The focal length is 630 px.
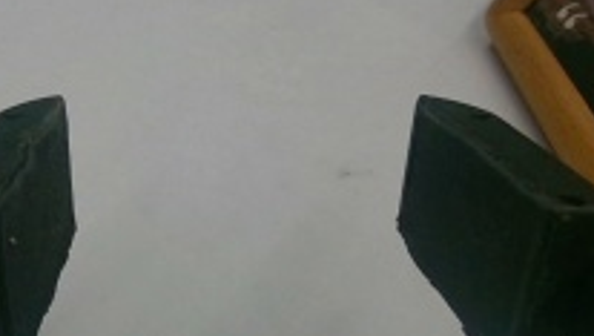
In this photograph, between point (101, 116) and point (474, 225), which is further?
point (101, 116)

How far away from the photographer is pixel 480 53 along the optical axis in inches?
10.05

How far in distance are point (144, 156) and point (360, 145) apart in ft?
0.237

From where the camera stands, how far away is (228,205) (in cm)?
19.3

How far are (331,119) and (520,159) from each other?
132mm

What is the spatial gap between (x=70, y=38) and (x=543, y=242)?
0.686ft

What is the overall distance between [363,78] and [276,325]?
108 millimetres

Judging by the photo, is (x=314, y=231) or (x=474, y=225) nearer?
(x=474, y=225)

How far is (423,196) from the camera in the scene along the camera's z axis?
0.110 metres

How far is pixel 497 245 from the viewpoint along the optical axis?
0.298 ft

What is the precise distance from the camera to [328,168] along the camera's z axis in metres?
0.207

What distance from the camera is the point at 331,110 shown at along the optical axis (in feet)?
0.741

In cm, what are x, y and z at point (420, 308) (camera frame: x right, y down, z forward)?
(3.3, 3.8, 17.6)

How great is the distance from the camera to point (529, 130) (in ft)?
0.747

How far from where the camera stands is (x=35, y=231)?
0.277ft

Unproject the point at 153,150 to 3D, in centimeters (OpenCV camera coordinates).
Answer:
(-4.8, -0.6, 20.5)

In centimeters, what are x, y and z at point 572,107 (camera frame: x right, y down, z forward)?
(8.5, -1.9, 21.2)

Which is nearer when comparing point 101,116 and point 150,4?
point 101,116

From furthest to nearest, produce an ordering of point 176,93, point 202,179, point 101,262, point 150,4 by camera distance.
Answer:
point 150,4
point 176,93
point 202,179
point 101,262

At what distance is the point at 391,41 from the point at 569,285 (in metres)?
0.184

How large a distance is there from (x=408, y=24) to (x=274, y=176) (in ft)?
0.337

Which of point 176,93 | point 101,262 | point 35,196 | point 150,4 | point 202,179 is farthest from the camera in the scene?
point 150,4

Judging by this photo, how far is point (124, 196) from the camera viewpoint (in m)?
0.191
